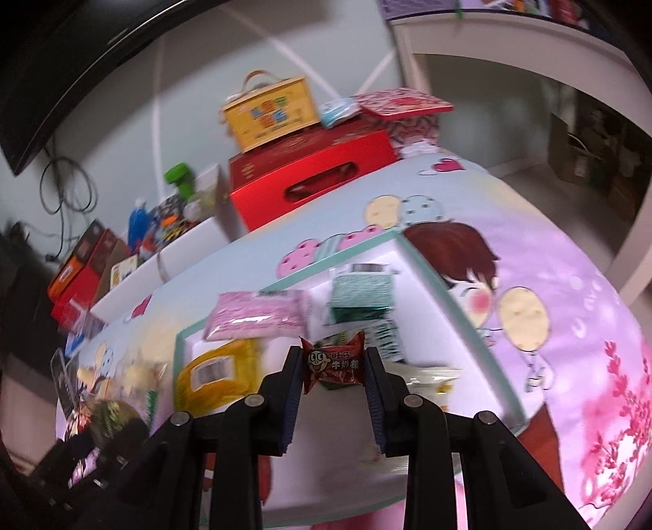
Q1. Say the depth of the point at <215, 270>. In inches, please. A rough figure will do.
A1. Approximately 14in.

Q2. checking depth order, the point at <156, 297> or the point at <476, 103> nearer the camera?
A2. The point at <156, 297>.

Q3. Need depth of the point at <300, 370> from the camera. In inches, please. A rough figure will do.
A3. Approximately 4in.

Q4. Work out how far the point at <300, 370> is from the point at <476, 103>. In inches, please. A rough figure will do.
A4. Approximately 43in.

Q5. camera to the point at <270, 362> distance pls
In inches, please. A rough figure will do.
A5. Approximately 9in.

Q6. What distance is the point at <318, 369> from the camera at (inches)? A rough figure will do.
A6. Approximately 5in.

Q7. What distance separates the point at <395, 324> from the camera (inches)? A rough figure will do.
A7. Approximately 9in.

